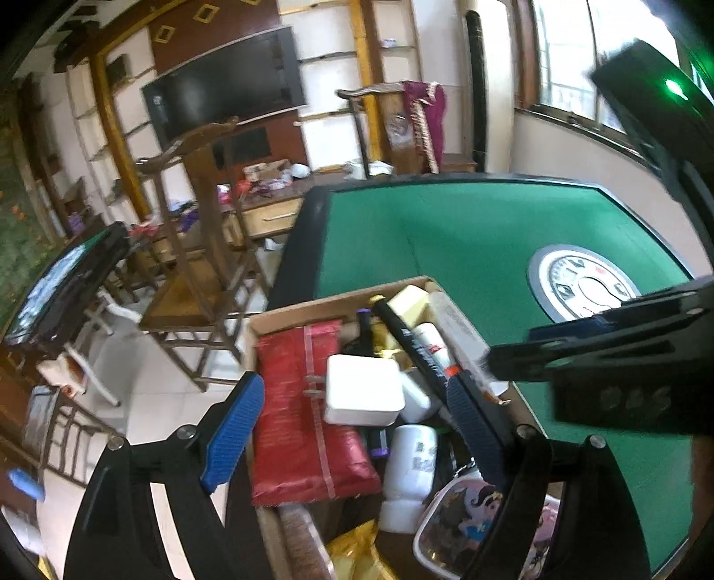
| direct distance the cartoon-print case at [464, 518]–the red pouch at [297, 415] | 13.4 cm |
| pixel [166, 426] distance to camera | 97.9 cm |
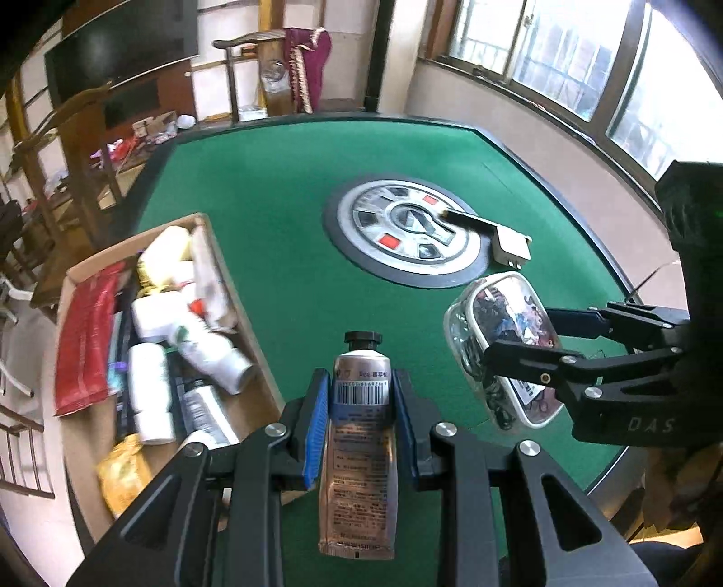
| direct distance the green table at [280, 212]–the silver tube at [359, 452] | 31.6 cm |
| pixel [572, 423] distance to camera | 21.8 cm |
